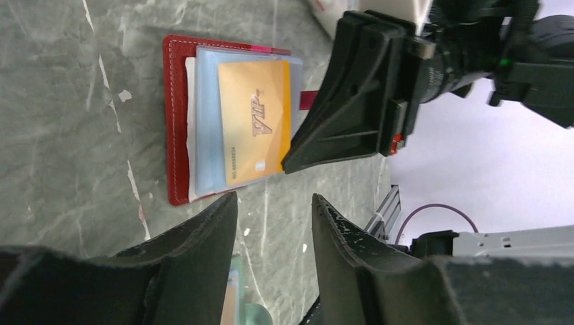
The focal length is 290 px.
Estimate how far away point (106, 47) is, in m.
0.160
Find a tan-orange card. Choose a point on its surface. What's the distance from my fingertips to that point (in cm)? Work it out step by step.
Where the fingertips would meet: pixel (274, 198), depth ≈ 14.9 cm
Tan-orange card: pixel (254, 81), depth ≈ 19.0 cm
Ahead = object depth - fingertip depth = 19.0 - 14.9 = 4.1 cm
Right of the fingertips ≈ -1.5 cm
Down from the fingertips ≈ -7.1 cm
Distance = √(ahead² + right² + down²) = √(4.1² + (-1.5)² + (-7.1)²) = 8.3 cm
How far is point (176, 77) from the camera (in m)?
0.177
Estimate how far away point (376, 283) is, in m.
0.046
